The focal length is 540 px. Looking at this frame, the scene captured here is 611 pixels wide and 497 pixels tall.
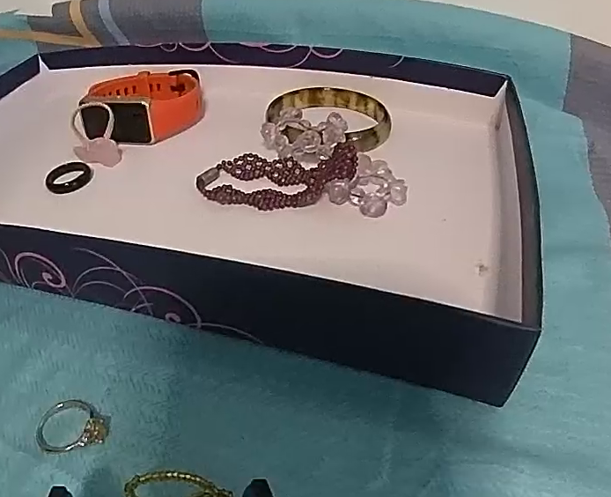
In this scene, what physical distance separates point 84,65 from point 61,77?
1.9 cm

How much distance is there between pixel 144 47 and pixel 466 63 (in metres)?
0.204

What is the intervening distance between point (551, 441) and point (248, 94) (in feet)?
0.771

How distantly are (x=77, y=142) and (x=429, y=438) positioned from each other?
0.231 m

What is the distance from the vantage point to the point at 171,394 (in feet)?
0.477

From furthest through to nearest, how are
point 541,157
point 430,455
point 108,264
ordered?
point 541,157, point 108,264, point 430,455

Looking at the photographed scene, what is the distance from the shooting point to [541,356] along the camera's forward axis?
15.9 cm

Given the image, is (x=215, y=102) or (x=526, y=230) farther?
(x=215, y=102)

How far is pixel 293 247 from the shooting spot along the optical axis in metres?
0.196

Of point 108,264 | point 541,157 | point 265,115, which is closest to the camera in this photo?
point 108,264

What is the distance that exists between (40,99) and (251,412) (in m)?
0.274

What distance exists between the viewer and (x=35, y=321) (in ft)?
0.551

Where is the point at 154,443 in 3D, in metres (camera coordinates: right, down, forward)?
(-0.039, 0.052, 0.132)

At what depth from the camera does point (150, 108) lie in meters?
0.248

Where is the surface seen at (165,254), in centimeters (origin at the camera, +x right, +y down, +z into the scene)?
(-3.8, 0.1, 14.6)

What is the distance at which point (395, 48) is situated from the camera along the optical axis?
347 millimetres

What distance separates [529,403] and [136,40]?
38.2cm

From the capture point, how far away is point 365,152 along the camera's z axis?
0.820 ft

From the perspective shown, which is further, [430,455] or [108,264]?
[108,264]

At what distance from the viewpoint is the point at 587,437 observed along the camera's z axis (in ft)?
0.446

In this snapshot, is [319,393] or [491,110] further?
[491,110]

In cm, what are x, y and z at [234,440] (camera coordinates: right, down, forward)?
(-1.8, 5.0, 13.4)

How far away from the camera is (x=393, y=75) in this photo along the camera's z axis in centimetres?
28.1
